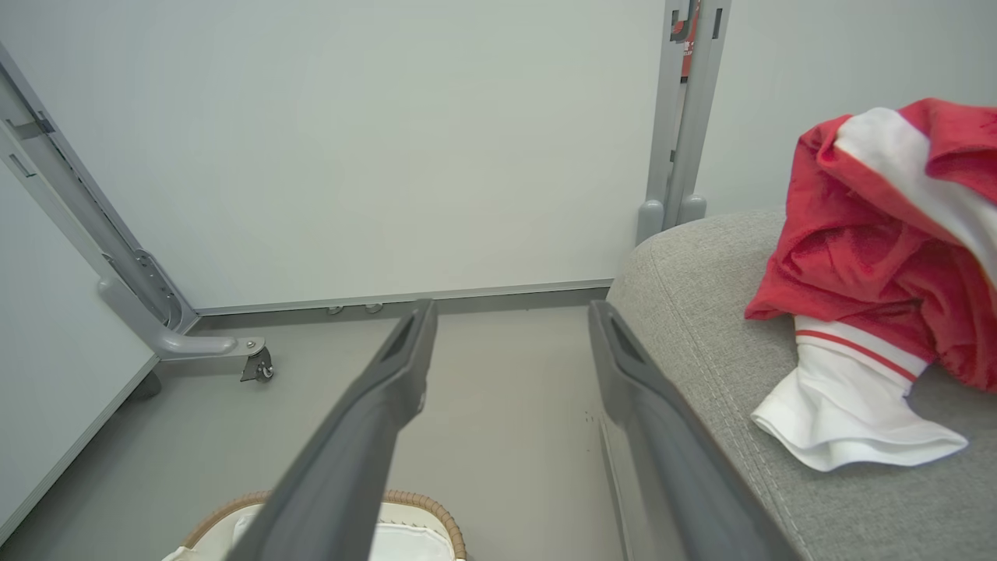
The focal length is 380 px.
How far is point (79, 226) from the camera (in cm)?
58.3
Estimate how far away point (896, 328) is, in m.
0.19
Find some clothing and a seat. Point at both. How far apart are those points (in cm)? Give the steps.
Clothing: at (872, 257), depth: about 18.1 cm
Seat: at (701, 312), depth: about 28.4 cm
Difference across the image: about 4.8 cm
Depth difference = 28.4 - 18.1 = 10.3 cm
Straight-line distance = sqrt(difference across the image^2 + depth difference^2) = sqrt(4.8^2 + 10.3^2) = 11.4 cm
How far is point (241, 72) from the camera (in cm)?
52.9
